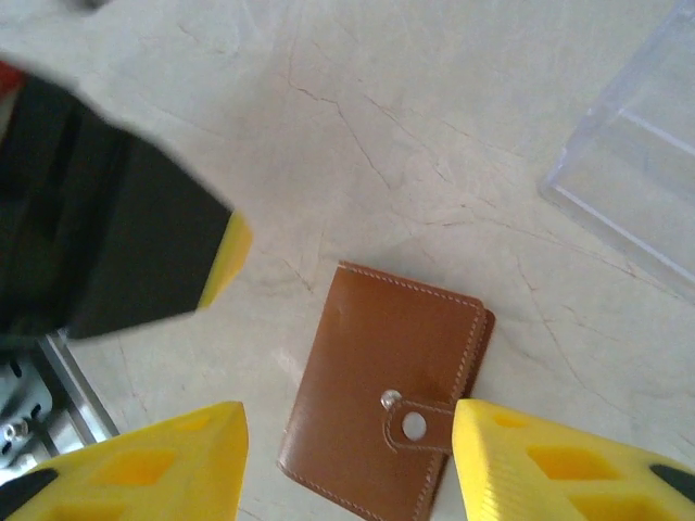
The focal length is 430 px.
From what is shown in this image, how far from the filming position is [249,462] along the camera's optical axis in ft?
0.749

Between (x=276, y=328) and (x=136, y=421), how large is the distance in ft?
0.366

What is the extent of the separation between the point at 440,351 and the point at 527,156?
99 millimetres

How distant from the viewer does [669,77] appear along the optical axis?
18.1cm

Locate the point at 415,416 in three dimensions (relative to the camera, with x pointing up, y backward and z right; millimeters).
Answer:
(-61, -168, 29)

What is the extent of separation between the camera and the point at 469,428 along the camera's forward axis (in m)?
0.081

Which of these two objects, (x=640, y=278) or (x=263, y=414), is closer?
(x=640, y=278)

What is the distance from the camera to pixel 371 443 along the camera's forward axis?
0.605ft

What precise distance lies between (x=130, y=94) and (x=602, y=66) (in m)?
0.286

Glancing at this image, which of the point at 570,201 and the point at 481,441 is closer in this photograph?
the point at 481,441

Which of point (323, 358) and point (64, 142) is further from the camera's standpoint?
point (323, 358)

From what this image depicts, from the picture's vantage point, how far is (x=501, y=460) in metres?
0.066

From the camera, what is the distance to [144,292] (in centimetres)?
12.1

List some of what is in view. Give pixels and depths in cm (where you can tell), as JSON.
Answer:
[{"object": "card holder", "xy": [380, 380], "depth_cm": 18.7}, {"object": "clear plastic container", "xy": [635, 185]}]

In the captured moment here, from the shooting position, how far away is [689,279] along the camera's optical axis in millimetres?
170

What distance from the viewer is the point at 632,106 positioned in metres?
0.185

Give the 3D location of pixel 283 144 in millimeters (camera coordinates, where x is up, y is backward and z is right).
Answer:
(68, -246, -34)

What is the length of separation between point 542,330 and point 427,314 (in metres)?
0.052
